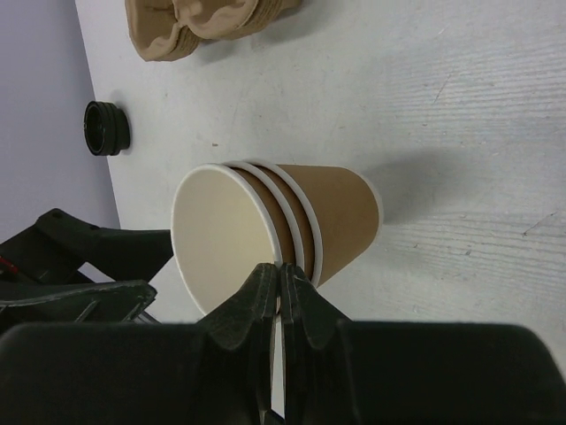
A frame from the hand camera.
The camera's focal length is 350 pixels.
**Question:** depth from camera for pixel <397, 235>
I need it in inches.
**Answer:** 10.5 in

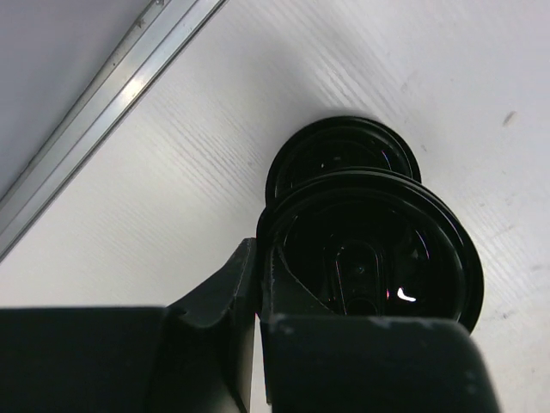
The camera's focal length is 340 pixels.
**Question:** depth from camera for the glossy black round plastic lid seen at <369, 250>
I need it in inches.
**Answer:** 5.8 in

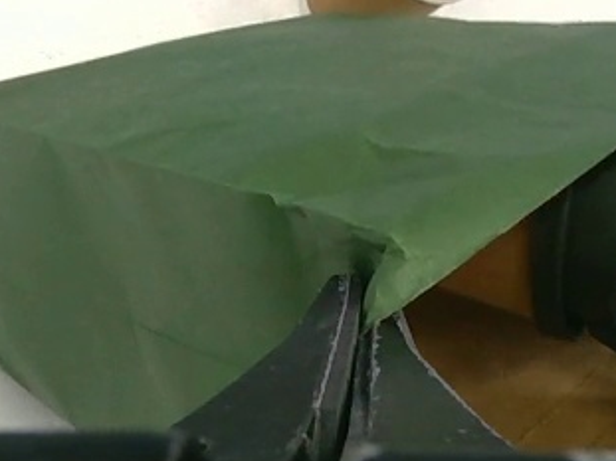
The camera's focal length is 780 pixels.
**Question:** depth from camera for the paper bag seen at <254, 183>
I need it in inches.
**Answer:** 6.3 in

